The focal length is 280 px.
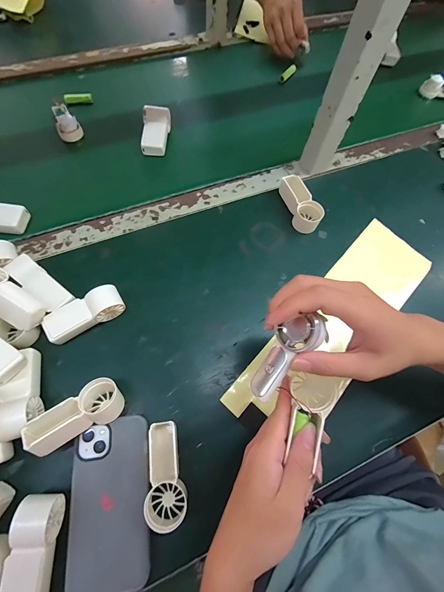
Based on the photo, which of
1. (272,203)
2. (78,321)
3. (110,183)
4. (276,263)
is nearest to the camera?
(78,321)

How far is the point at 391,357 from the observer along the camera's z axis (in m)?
0.222

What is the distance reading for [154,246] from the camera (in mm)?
412

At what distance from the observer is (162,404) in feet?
1.072

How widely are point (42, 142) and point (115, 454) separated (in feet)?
1.725

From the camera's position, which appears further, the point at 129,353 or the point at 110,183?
the point at 110,183

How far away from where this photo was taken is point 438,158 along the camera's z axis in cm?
52.3

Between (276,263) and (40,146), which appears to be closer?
(276,263)

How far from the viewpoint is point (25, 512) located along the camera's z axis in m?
0.255

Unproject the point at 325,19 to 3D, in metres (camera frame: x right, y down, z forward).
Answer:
(0.268, -0.715, 0.716)

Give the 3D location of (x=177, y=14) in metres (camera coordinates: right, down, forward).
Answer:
(-0.121, -0.762, 0.750)

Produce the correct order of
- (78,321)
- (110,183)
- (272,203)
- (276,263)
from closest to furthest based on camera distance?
(78,321)
(276,263)
(272,203)
(110,183)

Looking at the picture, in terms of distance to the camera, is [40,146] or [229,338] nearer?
[229,338]

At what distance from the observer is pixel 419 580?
10.54 inches

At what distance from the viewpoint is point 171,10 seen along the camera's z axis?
2.456 feet

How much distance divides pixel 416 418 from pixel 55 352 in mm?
450

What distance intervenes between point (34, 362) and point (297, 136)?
23.55 inches

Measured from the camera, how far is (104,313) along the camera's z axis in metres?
0.337

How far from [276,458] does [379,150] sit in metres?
0.565

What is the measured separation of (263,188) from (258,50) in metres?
0.448

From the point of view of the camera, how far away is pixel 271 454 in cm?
23.6

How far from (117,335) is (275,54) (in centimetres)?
73.9

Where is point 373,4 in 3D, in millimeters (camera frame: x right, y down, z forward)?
(161, -310, 295)
